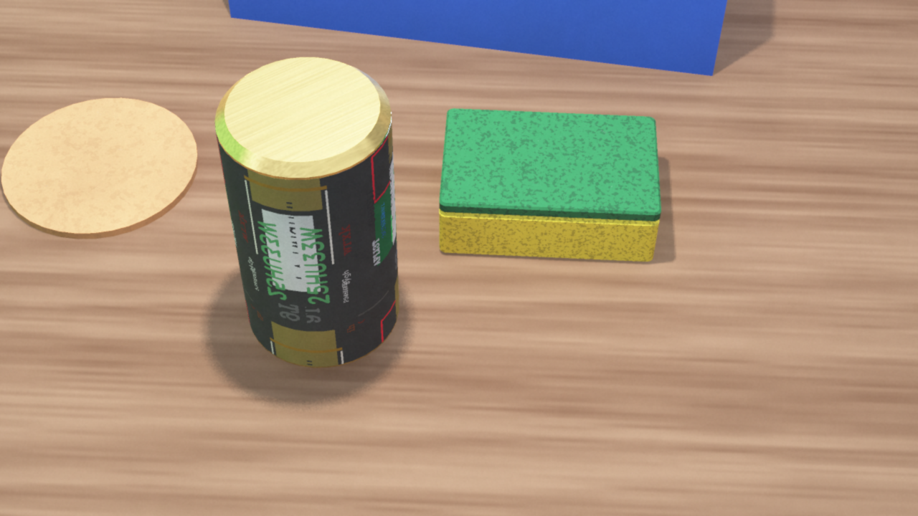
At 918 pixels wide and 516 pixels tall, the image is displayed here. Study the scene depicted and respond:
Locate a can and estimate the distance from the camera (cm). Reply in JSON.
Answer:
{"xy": [313, 208], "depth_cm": 49.5}

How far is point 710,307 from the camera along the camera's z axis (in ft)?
1.960

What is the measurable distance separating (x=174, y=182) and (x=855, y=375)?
324 mm

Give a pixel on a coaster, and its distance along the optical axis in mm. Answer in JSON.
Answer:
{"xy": [100, 168], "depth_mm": 646}

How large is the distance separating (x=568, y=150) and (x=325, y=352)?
148 mm

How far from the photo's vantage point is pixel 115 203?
631 mm

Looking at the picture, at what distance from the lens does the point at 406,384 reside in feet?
1.864

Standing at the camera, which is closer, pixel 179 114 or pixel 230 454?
pixel 230 454

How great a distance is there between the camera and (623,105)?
2.246 ft

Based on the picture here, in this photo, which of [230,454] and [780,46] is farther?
[780,46]

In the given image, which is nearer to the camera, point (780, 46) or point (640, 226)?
point (640, 226)

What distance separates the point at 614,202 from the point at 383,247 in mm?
115

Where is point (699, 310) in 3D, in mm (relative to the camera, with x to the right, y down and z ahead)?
(107, 23, 596)

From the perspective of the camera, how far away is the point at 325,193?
1.612 feet

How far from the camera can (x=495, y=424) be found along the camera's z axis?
555 millimetres

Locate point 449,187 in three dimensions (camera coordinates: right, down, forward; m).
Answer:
(-0.004, -0.031, 0.598)

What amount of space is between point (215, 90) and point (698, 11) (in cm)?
24.8

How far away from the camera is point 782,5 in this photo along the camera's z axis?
740 millimetres

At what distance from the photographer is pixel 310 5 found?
0.713m
